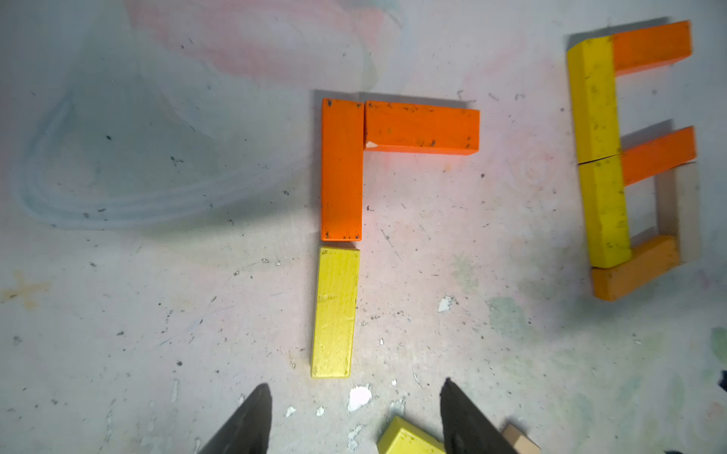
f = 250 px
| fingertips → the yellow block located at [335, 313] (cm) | 9 |
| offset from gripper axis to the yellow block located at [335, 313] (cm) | 1 left, 4 down |
